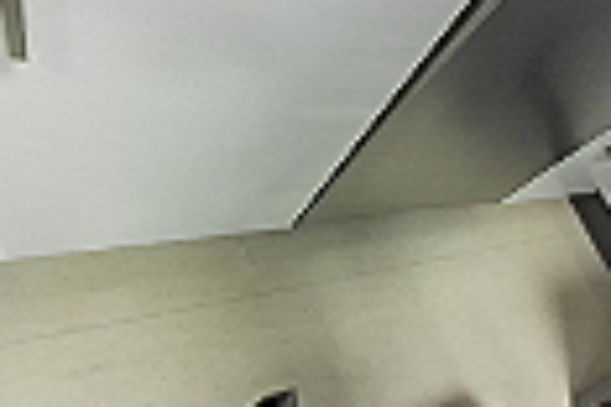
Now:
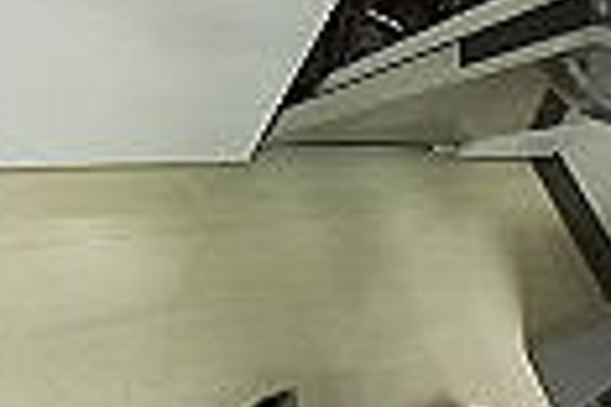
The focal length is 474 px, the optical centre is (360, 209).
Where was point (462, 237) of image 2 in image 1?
[502, 285]
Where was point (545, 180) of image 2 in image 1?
[587, 222]
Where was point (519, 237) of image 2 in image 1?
[560, 281]
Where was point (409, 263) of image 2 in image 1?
[451, 317]
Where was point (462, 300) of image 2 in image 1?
[507, 353]
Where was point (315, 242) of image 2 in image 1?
[355, 301]
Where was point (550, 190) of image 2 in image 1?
[592, 232]
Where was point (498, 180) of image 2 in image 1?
[534, 221]
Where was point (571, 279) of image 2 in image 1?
out of view
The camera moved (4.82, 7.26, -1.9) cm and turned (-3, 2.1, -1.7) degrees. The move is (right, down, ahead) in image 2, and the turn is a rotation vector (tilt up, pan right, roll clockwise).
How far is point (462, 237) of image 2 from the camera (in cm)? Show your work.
In image 1: (502, 285)
Lens distortion: small
With the camera's turn undone = (502, 285) rotated by (3, -2.1, 1.7) degrees = (480, 263)
Shift in y = 263 - 237 = 26 px
Pixels from centre = 263 - 209 = 54 px
Depth = (focal length · move down - pixels from centre · move ahead) / shift = (474 · 7.26 - 54 · (-1.9)) / 26 = (3441.24 - (-102.6)) / 26 = 3543.84 / 26 = 136.3 cm
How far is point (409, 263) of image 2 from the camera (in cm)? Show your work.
In image 1: (451, 317)
Lens distortion: small
With the camera's turn undone = (451, 317) rotated by (3, -2.1, 1.7) degrees = (429, 293)
Shift in y = 293 - 263 = 30 px
Pixels from centre = 293 - 209 = 84 px
Depth = (focal length · move down - pixels from centre · move ahead) / shift = (474 · 7.26 - 84 · (-1.9)) / 30 = (3441.24 - (-159.6)) / 30 = 3600.84 / 30 = 120.0 cm
